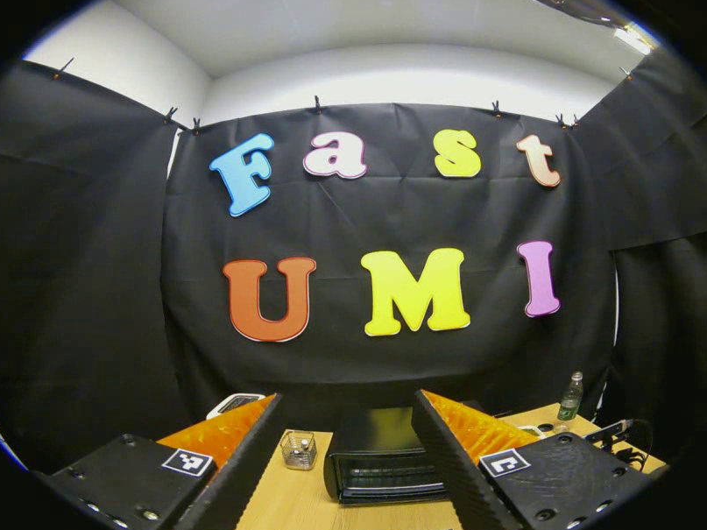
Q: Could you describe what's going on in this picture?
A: A wide-angle view looks out between two gripper jaws with orange inner parts toward a wooden table holding a black oven-like appliance, a small clear container and a bottle. Behind the table, black cloth is clipped up as a backdrop, with big colourful letters fixed to it.
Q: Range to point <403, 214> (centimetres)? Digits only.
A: 84.4
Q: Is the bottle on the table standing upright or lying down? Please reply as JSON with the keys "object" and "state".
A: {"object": "bottle", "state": "upright"}
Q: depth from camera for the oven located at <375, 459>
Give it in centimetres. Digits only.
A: 33.4
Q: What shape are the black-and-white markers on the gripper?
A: Roughly square
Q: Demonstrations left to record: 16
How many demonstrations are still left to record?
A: There are 16 demonstrations left to record.
